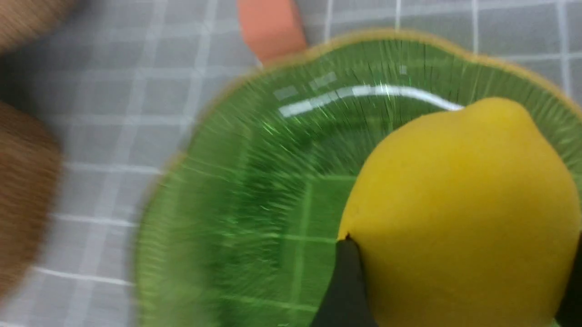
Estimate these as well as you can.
The depth of the spot at column 228, row 52 is 12.5 in.
The distance between the camera and the spot at column 470, row 276 comes out to 3.5 in.
Comparing the spot at column 370, row 192 with the spot at column 215, row 229, the object at greater depth is the spot at column 215, row 229.
The distance from the camera to the spot at column 429, row 30 is 10.6 in.
The estimated distance from the spot at column 370, row 192 to the spot at column 470, row 276 is 1.2 in.
The image puts the spot at column 329, row 131 at a depth of 10.3 in.
From where the picture was taken, the spot at column 168, row 289 is about 9.6 in away.
